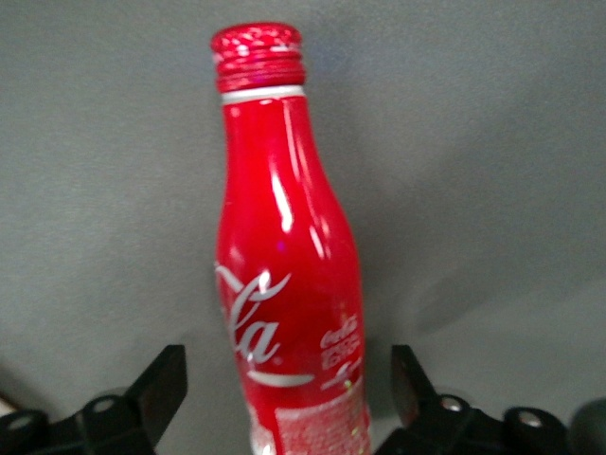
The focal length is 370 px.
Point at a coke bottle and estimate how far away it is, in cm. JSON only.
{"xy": [284, 275], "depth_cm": 11.4}
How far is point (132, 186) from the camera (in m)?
0.152
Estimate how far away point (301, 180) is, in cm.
11.6
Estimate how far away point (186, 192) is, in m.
0.153
